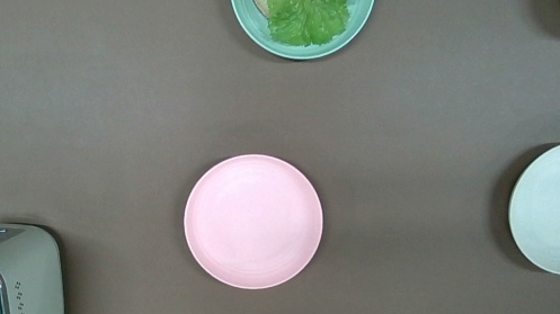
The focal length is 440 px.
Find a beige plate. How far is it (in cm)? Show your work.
Pixel: (552, 208)
Edge pixels: (545, 151), (545, 270)
Size in the image = 270 - 151 = 119 px
Real size: about 17.5 cm
Distance = focal length * real size / size in the image = 440 * 17.5 / 119 = 64.7 cm
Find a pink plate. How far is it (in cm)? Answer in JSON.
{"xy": [252, 220], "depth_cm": 64.7}
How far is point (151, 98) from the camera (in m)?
0.629
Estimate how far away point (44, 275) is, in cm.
59.3
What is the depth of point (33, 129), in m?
0.635
